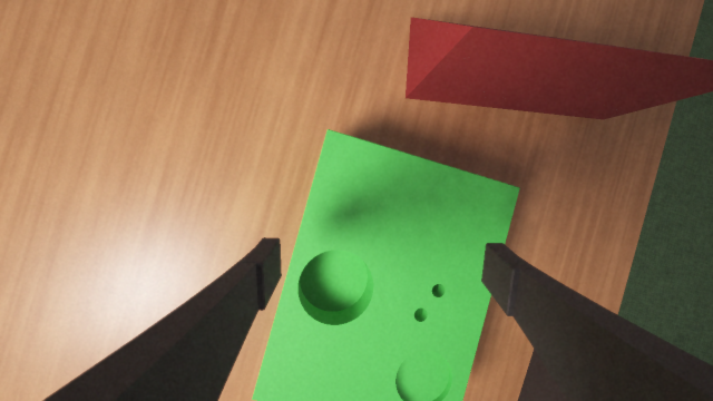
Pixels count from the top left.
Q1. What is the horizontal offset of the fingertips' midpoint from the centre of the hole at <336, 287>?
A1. 2.8 cm.

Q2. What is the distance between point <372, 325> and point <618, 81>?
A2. 18.8 cm.

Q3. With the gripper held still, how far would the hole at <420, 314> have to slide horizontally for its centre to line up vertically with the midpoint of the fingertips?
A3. 5.0 cm.

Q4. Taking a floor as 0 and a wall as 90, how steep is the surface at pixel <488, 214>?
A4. 0 degrees.

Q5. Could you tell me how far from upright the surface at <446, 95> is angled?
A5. 0 degrees.

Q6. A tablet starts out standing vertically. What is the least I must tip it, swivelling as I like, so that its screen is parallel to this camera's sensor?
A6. 83 degrees.

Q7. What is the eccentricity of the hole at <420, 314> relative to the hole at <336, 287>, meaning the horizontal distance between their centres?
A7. 4.9 cm.

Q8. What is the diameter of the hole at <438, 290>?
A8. 0.8 cm.

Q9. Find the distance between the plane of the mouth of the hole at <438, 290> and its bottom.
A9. 1.0 cm.

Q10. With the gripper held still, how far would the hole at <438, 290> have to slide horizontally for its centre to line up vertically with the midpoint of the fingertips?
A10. 4.8 cm.

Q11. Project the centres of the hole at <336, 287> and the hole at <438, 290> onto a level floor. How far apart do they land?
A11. 5.7 cm.

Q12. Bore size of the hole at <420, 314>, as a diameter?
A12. 0.8 cm.

